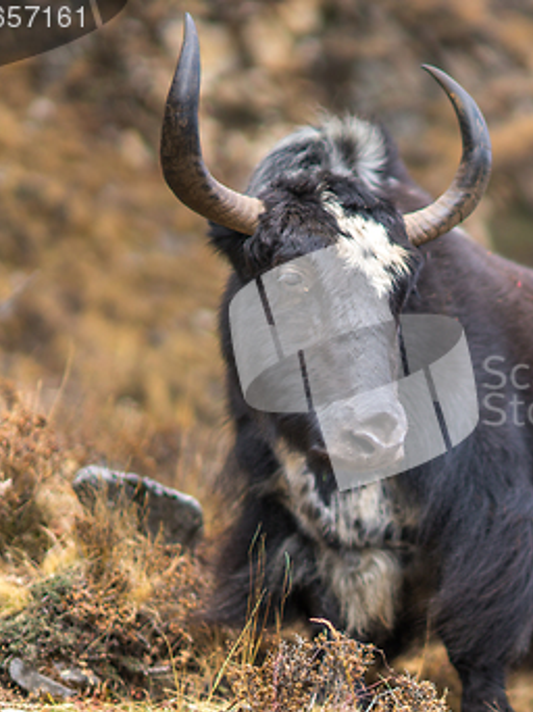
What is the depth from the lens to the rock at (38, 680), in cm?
584.4
